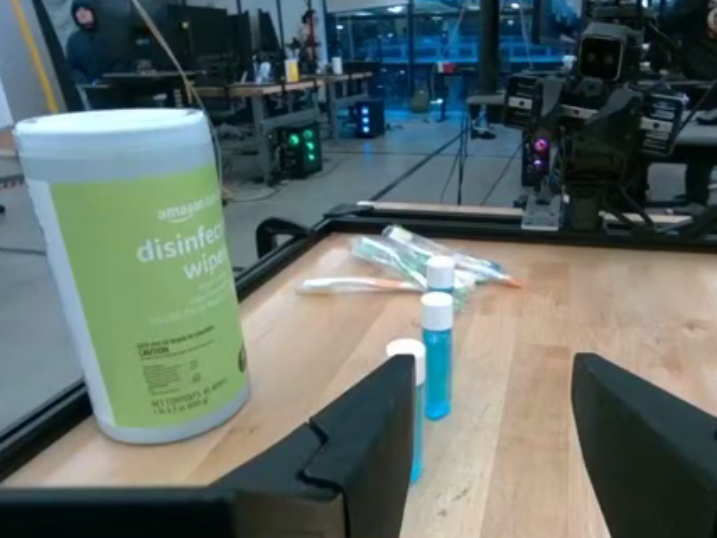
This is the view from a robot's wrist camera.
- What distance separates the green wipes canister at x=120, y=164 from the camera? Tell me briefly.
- From the lens, the green wipes canister at x=120, y=164 is about 31.0 centimeters away.
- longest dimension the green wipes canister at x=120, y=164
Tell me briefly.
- Measured end to end, the green wipes canister at x=120, y=164 is approximately 22.0 centimeters.
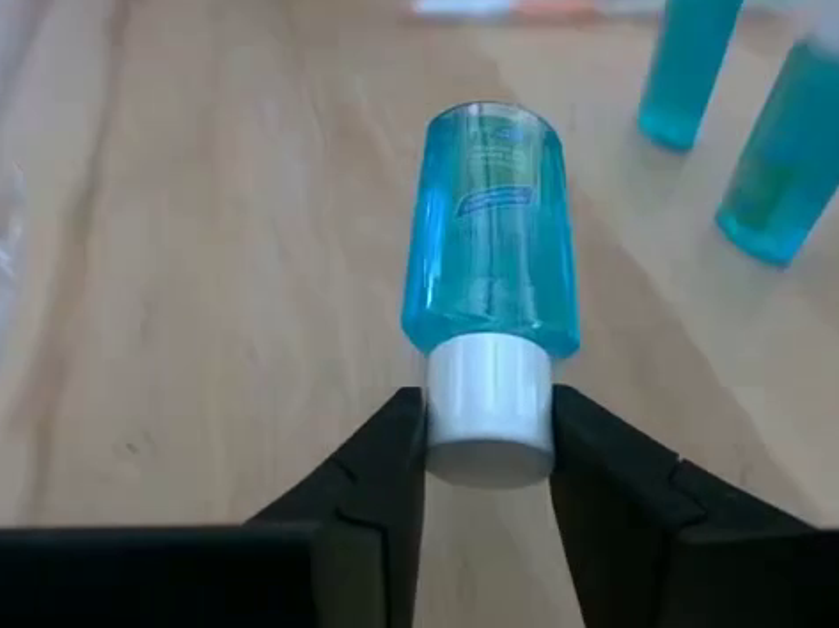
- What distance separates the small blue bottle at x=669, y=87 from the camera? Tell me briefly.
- From the lens, the small blue bottle at x=669, y=87 is about 23.0 centimeters away.
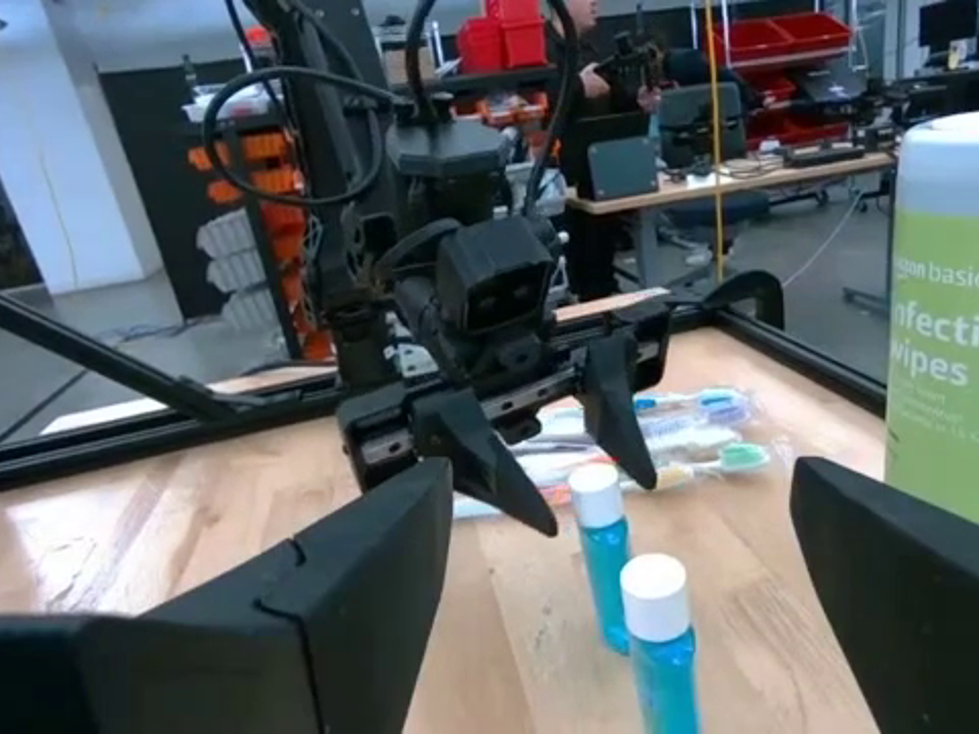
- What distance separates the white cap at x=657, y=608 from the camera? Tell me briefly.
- From the lens, the white cap at x=657, y=608 is about 22.1 centimeters away.
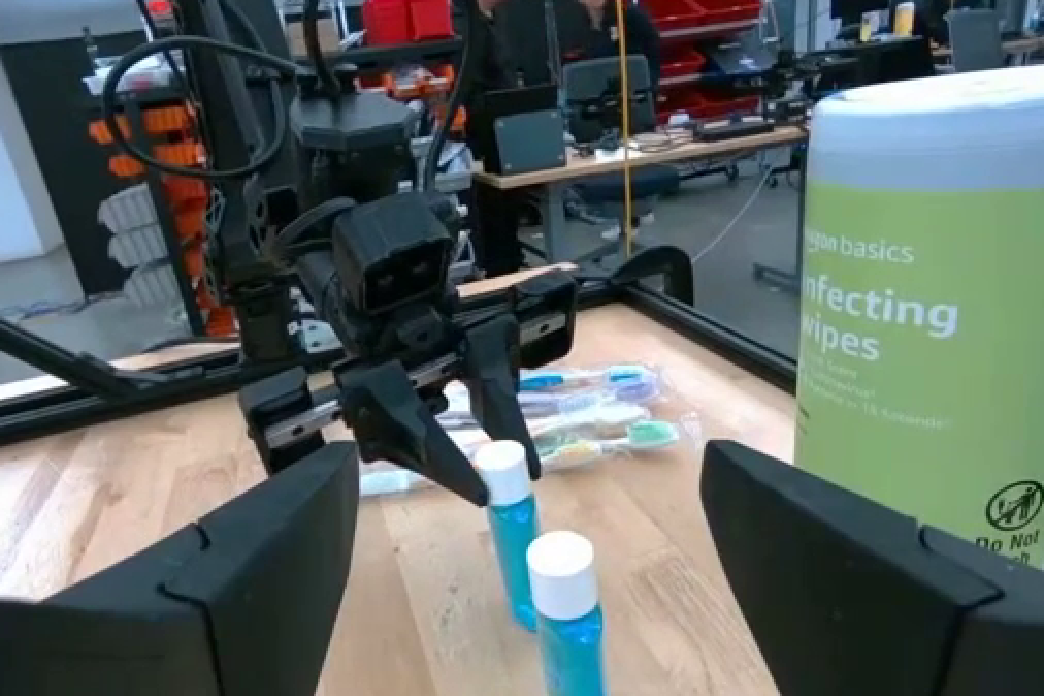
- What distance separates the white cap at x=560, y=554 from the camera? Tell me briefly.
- From the lens, the white cap at x=560, y=554 is about 22.6 centimeters away.
